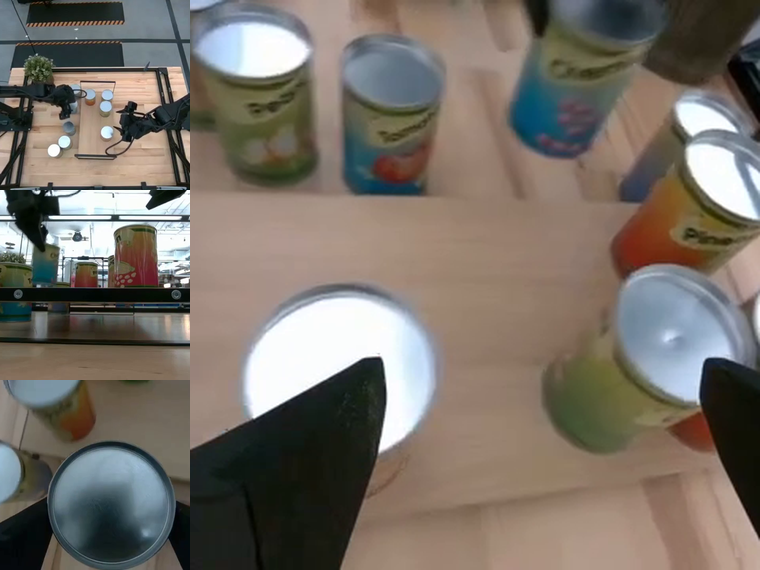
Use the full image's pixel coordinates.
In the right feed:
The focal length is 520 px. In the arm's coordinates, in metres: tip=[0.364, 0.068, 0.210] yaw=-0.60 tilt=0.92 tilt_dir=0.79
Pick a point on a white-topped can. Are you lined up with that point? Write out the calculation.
White-topped can: pixel (309, 346)
Going straight down, the gripper lands at: (440, 504)
Gap right in the image ≈ -0.063 m
Gap up in the image ≈ 0.037 m
Image right, in the arm's axes = (cos(yaw), sin(yaw)) = (cos(-0.60), sin(-0.60)) = (0.825, -0.565)
Image up, in the arm's axes = (-sin(yaw), cos(yaw)) = (0.565, 0.825)
Move = gap right × image right + gap up × image up = -0.063 × (0.825, -0.565) + 0.037 × (0.565, 0.825) = (-0.031, 0.066) m
New position = tip + move = (0.364, 0.068) + (-0.031, 0.066) = (0.333, 0.134) m
Distance to move = √((-0.031)² + 0.066²) = 0.073 m
Lined up (within 0.02 m)? 0.073 ≥ 0.02, so no
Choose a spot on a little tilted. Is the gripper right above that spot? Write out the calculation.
Little tilted: pixel (578, 80)
Going straight down, the gripper lands at: (440, 504)
Gap right in the image ≈ 0.054 m
Gap up in the image ≈ 0.221 m
Image right, in the arm's axes = (cos(yaw), sin(yaw)) = (cos(-0.60), sin(-0.60)) = (0.825, -0.565)
Image up, in the arm's axes = (-sin(yaw), cos(yaw)) = (0.565, 0.825)
Move = gap right × image right + gap up × image up = 0.054 × (0.825, -0.565) + 0.221 × (0.565, 0.825) = (0.169, 0.152) m
New position = tip + move = (0.364, 0.068) + (0.169, 0.152) = (0.533, 0.220) m
Distance to move = √(0.169² + 0.152²) = 0.227 m
Lined up (within 0.02 m)? 0.227 ≥ 0.02, so no
